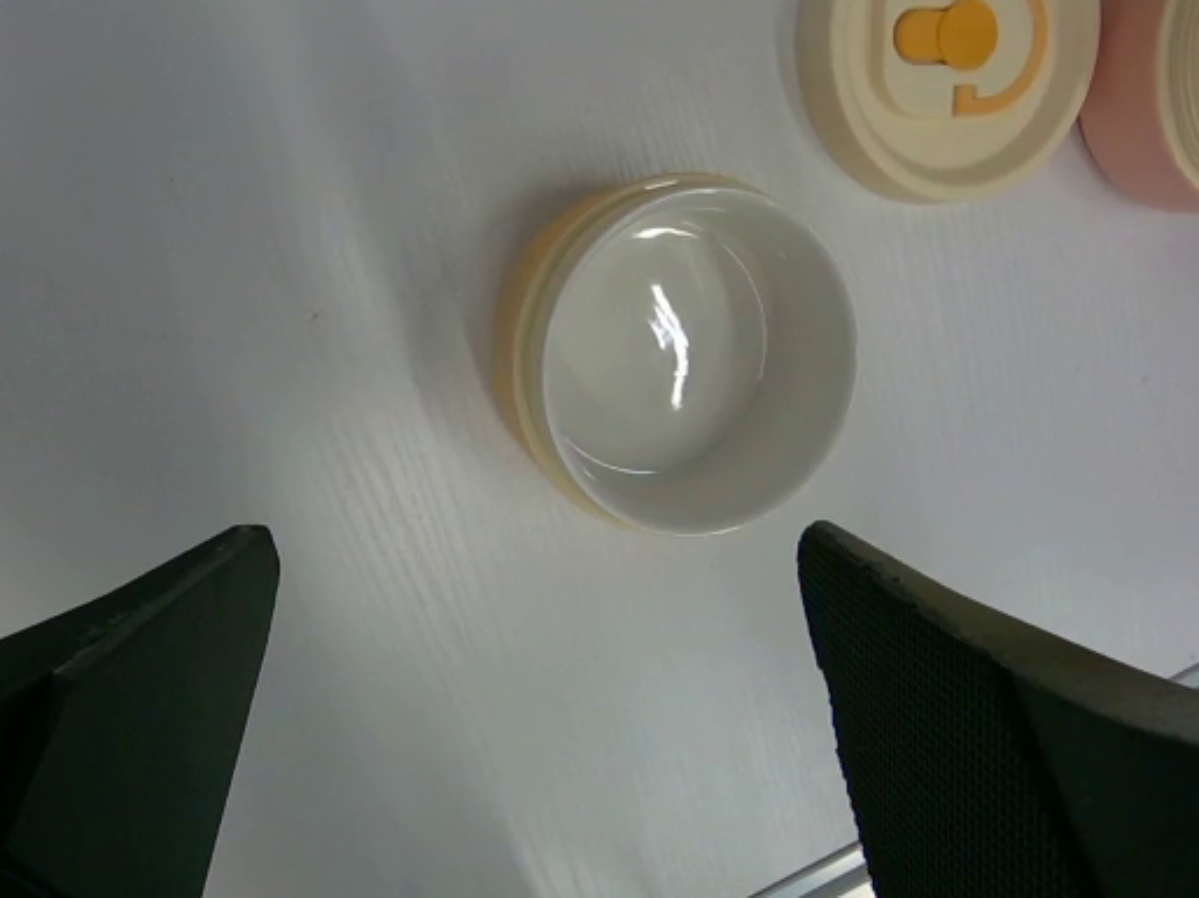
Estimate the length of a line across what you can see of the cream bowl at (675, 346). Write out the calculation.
Actual size ~ 11.0 cm
Opposite edges: (676, 178), (676, 532)
Size in pixels = 532 - 178 = 354 px
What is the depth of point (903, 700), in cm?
10.6
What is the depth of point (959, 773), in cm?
9.2
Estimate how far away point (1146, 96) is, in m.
0.33
